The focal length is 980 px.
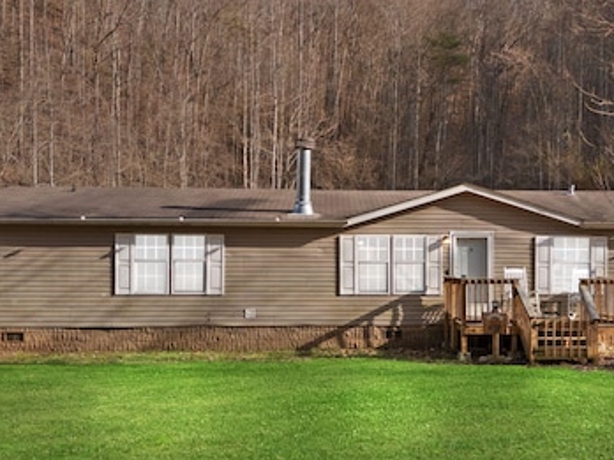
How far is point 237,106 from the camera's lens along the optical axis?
41.7 m

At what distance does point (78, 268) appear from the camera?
1802 cm

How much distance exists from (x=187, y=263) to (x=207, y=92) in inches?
962

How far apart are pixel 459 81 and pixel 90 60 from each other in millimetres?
18196

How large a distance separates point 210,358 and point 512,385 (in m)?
6.12

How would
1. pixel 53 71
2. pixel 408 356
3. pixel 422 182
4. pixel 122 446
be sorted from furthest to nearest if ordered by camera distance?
pixel 422 182 → pixel 53 71 → pixel 408 356 → pixel 122 446

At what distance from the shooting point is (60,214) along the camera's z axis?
705 inches

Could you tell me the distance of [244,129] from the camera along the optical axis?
132 feet

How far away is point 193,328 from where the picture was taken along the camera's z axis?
59.1 ft

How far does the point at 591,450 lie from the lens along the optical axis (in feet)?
27.0

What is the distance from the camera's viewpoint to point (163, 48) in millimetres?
41567

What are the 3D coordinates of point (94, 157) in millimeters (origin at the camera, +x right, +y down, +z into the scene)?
(-7560, -2577, 35818)

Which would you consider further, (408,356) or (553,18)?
(553,18)

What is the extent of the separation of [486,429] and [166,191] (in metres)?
12.2

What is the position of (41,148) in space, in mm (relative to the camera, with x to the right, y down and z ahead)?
(-9201, -2816, 35050)

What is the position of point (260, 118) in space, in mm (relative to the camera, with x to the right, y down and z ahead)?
(-1925, -4633, 41260)

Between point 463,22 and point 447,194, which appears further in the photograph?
point 463,22

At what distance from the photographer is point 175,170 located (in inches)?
1492

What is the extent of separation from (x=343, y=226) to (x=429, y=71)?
103 ft

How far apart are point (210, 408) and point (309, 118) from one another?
31.9 meters

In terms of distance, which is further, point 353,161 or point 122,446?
point 353,161

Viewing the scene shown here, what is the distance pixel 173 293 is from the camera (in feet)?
59.2

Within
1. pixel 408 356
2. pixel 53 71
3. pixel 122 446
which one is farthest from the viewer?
pixel 53 71
